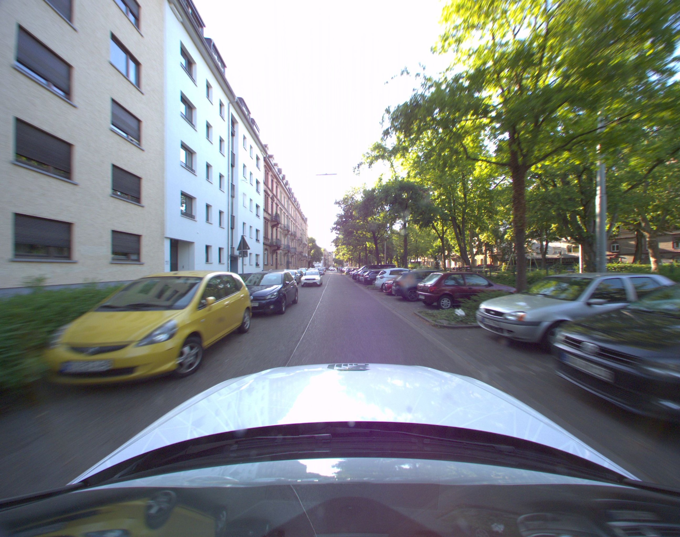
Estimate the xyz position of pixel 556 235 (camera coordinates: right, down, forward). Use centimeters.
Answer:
(1344, -197, 1620)

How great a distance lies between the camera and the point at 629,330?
2.62 metres

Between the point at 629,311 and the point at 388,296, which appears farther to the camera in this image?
the point at 388,296

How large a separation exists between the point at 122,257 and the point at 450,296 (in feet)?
45.6

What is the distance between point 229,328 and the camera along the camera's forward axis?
16.9 ft

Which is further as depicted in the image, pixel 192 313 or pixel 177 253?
pixel 177 253

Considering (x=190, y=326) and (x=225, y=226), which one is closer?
(x=190, y=326)

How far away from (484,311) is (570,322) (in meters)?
2.18

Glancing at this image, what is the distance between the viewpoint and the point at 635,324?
272 cm

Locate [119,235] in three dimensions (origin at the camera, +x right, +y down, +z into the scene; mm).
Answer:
(-9724, -1326, 10975)

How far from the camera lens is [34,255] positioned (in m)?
7.95

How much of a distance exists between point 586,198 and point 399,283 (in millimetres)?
11195

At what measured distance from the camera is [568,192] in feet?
45.7

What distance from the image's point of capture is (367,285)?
24.6 meters

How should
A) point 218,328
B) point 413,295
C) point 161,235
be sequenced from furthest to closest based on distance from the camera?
point 161,235
point 413,295
point 218,328

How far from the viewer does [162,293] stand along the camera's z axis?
525 centimetres

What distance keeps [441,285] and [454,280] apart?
2.26ft

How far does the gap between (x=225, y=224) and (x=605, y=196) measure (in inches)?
982

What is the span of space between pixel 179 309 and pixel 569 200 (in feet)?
59.2

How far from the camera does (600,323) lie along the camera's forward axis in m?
2.97

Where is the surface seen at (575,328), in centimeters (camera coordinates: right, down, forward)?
(282, 73, 310)

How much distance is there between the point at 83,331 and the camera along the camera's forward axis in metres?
3.31

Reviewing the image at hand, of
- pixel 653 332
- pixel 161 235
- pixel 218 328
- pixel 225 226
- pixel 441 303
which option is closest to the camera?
pixel 653 332
